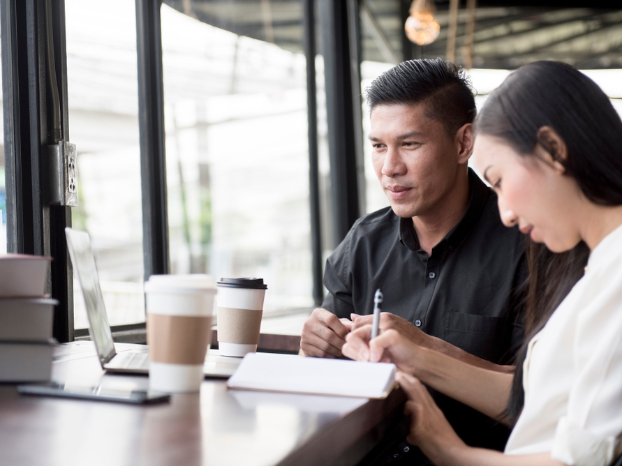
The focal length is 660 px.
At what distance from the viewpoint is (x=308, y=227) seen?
373 cm

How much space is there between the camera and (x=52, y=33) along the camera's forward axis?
5.61ft

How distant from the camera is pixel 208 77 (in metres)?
2.91

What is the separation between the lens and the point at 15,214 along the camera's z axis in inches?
65.4

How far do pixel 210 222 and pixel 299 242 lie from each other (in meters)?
0.87

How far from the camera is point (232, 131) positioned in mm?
3135

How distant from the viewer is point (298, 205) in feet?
12.0

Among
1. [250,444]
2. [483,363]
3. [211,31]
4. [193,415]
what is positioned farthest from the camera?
[211,31]

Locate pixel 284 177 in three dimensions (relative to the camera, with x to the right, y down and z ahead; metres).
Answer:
(-0.14, -0.30, 3.55)

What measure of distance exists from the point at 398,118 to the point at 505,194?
0.78 meters

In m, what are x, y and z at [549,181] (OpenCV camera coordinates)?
(0.36, -0.08, 1.01)

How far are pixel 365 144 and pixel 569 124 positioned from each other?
330 cm

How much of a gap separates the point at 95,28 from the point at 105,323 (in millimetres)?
1182

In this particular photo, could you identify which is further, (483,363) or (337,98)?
(337,98)

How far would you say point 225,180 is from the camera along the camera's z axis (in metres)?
3.08

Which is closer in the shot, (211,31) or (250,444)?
(250,444)

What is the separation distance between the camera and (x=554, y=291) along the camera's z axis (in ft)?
3.98

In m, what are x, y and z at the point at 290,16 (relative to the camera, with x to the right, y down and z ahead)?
(-0.11, -1.19, 3.65)

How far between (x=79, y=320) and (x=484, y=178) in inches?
48.7

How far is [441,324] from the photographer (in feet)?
5.58

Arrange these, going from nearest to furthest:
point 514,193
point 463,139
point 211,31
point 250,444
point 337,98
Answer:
point 250,444, point 514,193, point 463,139, point 211,31, point 337,98

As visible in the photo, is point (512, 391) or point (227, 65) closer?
point (512, 391)

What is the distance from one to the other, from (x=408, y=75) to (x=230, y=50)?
4.93 feet
